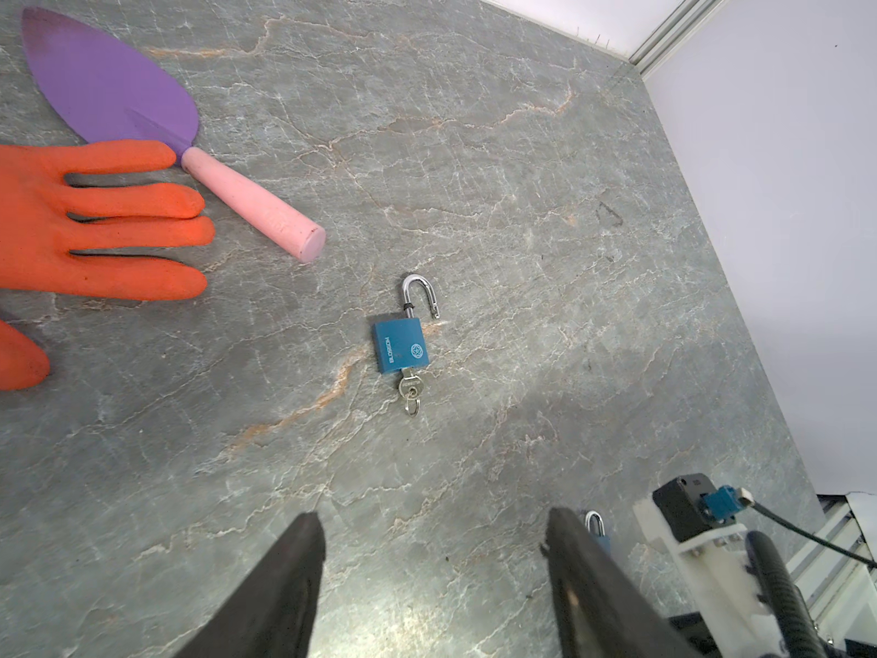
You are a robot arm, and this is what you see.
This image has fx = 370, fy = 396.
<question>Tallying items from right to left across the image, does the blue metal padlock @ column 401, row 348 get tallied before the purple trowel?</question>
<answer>yes</answer>
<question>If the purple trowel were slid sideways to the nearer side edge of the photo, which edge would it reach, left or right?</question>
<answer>left</answer>
